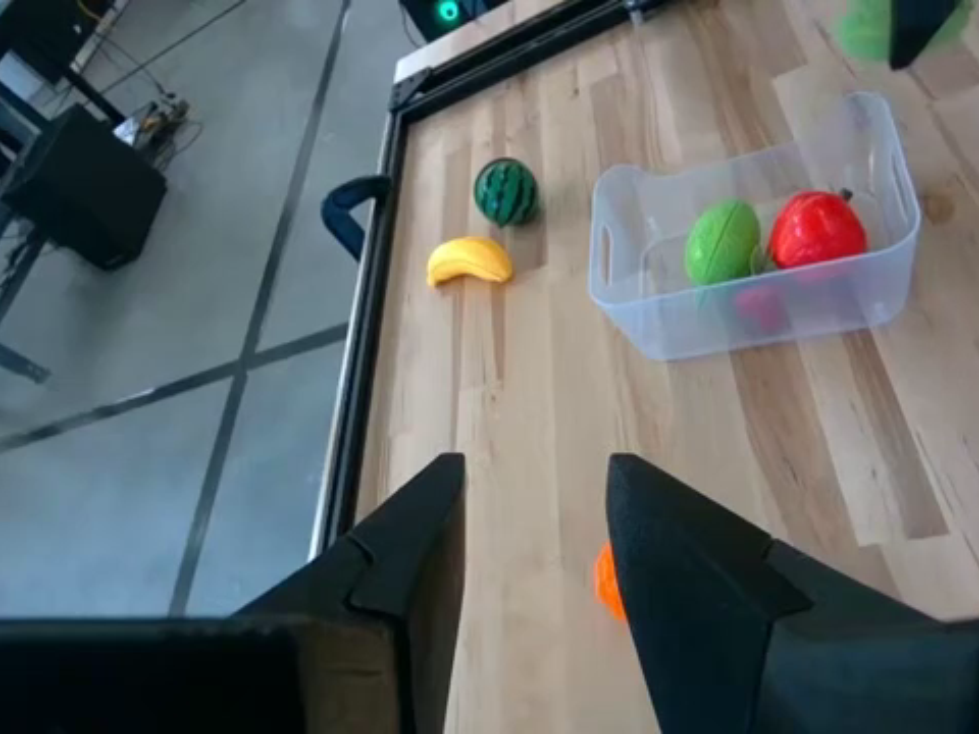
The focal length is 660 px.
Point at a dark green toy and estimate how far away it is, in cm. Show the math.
Location: (504, 184)
Edge pixels: (505, 158), (505, 225)
Apparent span = 225 − 158 = 67 px
Actual span ≈ 6.2 cm
Distance = focal length × actual span ÷ apparent span = 660 × 6.2 ÷ 67 = 61.1 cm
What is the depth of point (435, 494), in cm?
8.8
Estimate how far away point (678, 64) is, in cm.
66.0
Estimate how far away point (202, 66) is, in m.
4.339
